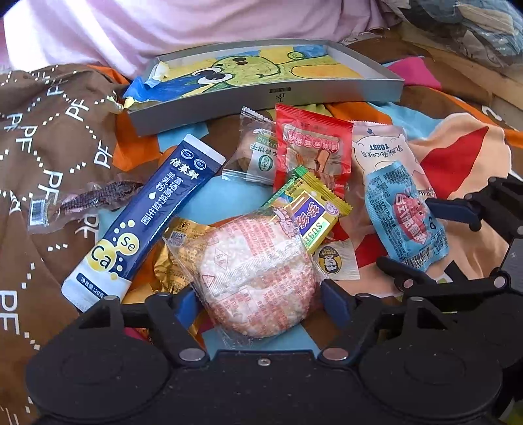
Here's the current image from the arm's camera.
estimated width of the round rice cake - 6.8 cm
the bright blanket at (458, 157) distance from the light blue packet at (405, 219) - 13.9 cm
